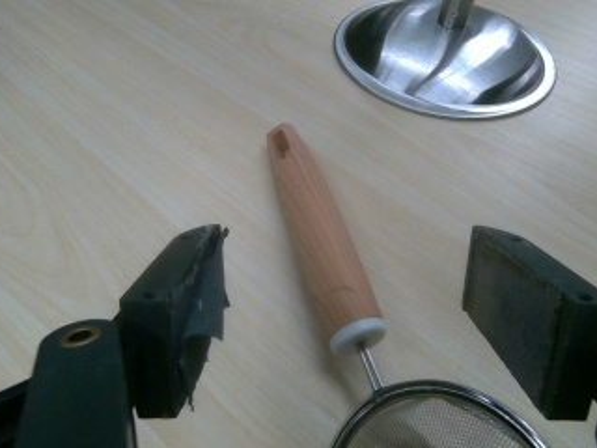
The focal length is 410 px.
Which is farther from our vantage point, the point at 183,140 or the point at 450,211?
the point at 183,140

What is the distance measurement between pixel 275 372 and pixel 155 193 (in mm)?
104

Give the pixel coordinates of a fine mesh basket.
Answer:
(435, 420)

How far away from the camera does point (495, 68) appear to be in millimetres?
255

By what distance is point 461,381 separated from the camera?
14.7 centimetres

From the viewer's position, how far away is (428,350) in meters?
0.15

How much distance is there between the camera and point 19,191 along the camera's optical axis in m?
0.20

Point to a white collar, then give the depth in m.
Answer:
(357,335), 0.141 m

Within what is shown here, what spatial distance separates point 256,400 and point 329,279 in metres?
0.05

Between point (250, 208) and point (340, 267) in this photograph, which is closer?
point (340, 267)

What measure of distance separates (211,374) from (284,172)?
9.5 cm

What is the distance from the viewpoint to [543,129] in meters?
0.23

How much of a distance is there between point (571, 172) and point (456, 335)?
0.394 feet

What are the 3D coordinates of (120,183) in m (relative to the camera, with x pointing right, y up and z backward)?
(-0.088, 0.020, -0.201)

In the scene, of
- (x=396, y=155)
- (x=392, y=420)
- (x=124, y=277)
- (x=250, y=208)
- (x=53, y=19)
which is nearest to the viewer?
(x=392, y=420)

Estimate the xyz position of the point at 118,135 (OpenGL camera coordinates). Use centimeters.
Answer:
(-9.7, 4.8, -22.0)

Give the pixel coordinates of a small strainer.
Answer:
(323, 232)

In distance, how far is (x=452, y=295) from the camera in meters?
0.17

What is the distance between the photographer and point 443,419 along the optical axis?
137 mm

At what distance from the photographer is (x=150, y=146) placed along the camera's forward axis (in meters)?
0.22
